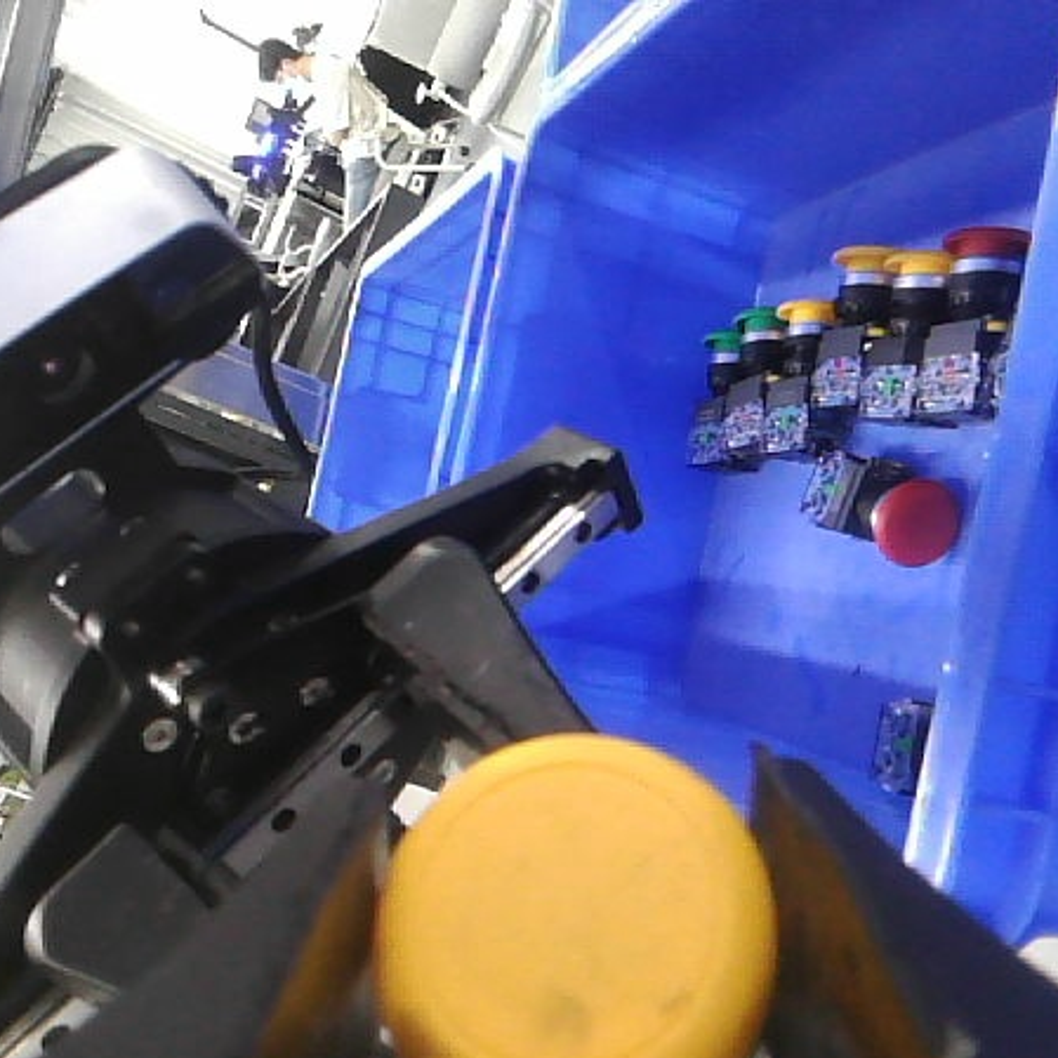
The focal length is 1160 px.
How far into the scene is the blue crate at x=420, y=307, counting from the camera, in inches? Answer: 41.0
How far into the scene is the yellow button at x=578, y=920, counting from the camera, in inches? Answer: 3.8
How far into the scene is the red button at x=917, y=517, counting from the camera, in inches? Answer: 19.2
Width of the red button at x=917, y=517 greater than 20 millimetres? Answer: yes
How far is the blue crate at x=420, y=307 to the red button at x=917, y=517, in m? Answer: 0.647
